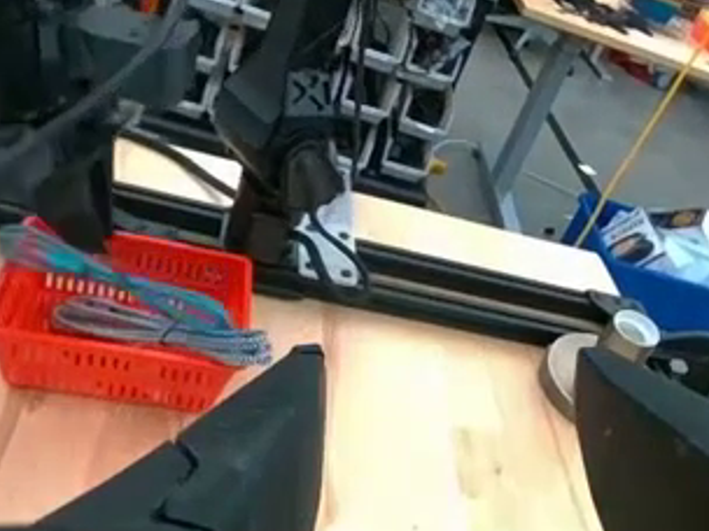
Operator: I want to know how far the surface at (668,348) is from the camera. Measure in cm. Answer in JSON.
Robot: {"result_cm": 66.3}
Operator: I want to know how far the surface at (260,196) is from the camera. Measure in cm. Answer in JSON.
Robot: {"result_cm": 56.1}
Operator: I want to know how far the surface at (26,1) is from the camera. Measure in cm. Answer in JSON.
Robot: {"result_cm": 34.1}
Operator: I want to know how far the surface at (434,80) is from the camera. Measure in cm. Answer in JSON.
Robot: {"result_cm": 220.8}
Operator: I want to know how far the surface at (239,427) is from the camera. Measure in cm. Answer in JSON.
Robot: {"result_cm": 7.7}
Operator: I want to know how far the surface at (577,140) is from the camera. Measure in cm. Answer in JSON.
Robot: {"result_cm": 348.0}
